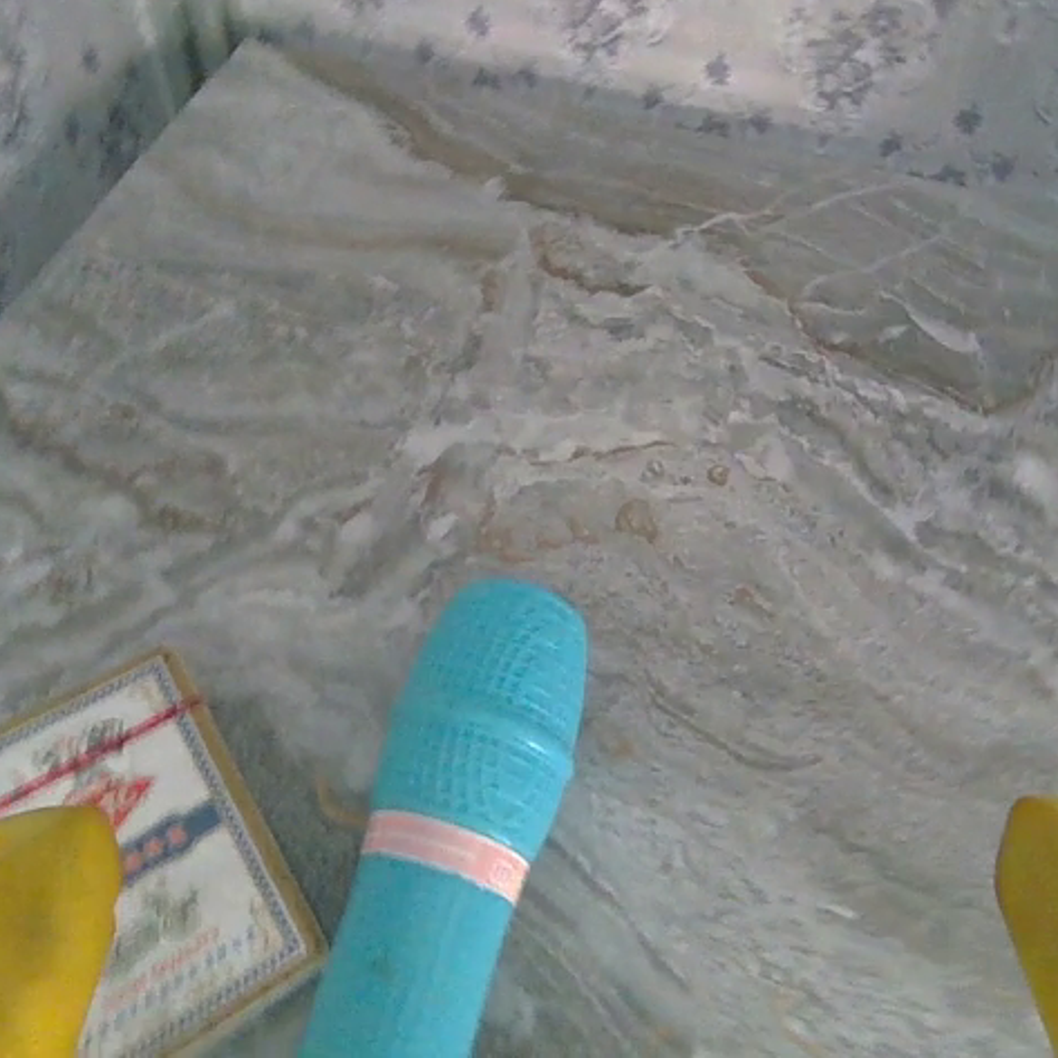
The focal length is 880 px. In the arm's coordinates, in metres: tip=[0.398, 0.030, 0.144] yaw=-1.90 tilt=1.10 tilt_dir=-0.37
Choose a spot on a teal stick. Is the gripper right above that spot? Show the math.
Teal stick: at (468, 833)
Where the gripper would land: (510, 1026)
Error right in the image: about -0.011 m
Error up in the image: about 0.030 m
Image right, in the arm's axes = (cos(yaw), sin(yaw)) = (cos(-1.90), sin(-1.90)) = (-0.323, -0.946)
Image up, in the arm's axes = (-sin(yaw), cos(yaw)) = (0.946, -0.323)
Move = error right * image right + error up * image up = -0.011 * (-0.323, -0.946) + 0.030 * (0.946, -0.323) = (0.032, 0.001) m
Goal = tip + move = (0.398, 0.030) + (0.032, 0.001) = (0.430, 0.031) m
Length of the move = sqrt(0.032^2 + 0.001^2) = 0.032 m
Lined up (within 0.02 m)? 0.032 >= 0.02, so no
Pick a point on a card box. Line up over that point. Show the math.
Card box: at (150, 833)
Where the gripper would land: (510, 1026)
Error right in the image: about -0.083 m
Error up in the image: about 0.034 m
Image right, in the arm's axes = (cos(yaw), sin(yaw)) = (cos(-1.90), sin(-1.90)) = (-0.323, -0.946)
Image up, in the arm's axes = (-sin(yaw), cos(yaw)) = (0.946, -0.323)
Move = error right * image right + error up * image up = -0.083 * (-0.323, -0.946) + 0.034 * (0.946, -0.323) = (0.059, 0.068) m
Goal = tip + move = (0.398, 0.030) + (0.059, 0.068) = (0.457, 0.098) m
Length of the move = sqrt(0.059^2 + 0.068^2) = 0.090 m
Already lined up (within 0.02 m)? 0.090 >= 0.02, so no
